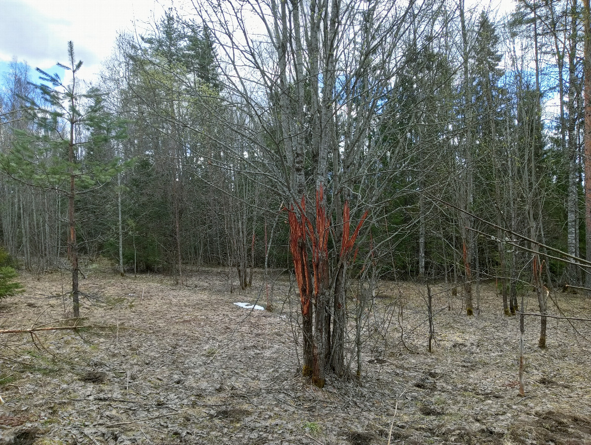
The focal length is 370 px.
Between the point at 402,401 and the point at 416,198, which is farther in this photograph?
the point at 416,198

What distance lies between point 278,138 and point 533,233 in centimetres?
554

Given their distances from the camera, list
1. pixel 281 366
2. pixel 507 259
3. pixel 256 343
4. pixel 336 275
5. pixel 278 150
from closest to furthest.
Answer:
1. pixel 278 150
2. pixel 336 275
3. pixel 281 366
4. pixel 256 343
5. pixel 507 259

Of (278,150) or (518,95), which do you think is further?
(518,95)

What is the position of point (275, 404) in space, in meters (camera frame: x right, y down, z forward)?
(-0.20, 1.85, 3.75)

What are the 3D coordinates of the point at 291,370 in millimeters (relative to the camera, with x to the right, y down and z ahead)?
(-49, 1847, 4609)

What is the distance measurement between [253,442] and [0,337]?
3843 millimetres

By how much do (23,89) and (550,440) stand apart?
2461 cm

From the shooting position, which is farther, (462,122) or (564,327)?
(564,327)

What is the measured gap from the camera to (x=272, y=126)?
16.3 ft

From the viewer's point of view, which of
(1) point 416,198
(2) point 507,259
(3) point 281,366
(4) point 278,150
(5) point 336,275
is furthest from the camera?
(1) point 416,198

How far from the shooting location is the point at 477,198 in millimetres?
9867

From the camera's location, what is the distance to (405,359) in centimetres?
552

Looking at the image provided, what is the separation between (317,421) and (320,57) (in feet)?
12.1

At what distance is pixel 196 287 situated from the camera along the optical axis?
38.8 ft

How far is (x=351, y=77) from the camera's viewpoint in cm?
381

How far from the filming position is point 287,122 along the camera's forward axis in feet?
13.7

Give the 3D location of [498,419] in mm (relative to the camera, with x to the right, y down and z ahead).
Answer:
(1971, 1904, 3570)

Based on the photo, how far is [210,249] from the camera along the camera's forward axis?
19.2 meters

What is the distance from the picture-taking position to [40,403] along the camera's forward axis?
11.0 ft

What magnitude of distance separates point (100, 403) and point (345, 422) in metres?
2.32

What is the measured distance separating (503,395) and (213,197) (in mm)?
9503

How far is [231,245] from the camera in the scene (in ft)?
42.1
